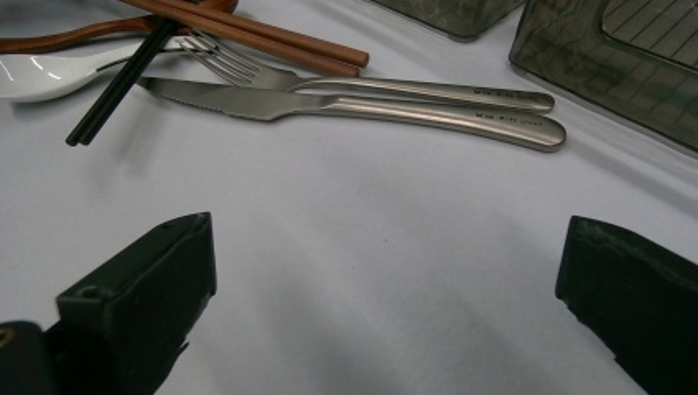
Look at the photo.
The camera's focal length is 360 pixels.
Camera distance of the point at (x=494, y=140) in mm? Tell me briefly. Answer: 161 mm, roughly.
Camera distance of the point at (x=621, y=353) in mm? Tell me briefly. Answer: 71 mm, roughly.
Camera distance of the point at (x=407, y=201) in mm? Tell me briefly. Answer: 146 mm, roughly.
Camera distance of the point at (x=672, y=242) in mm? Tell me briefly. Answer: 125 mm, roughly.
Camera distance of the point at (x=293, y=318) in mm? Tell me briefly. Answer: 123 mm, roughly.
Camera distance of the point at (x=626, y=250) in mm? Tell me briefly. Answer: 68 mm, roughly.
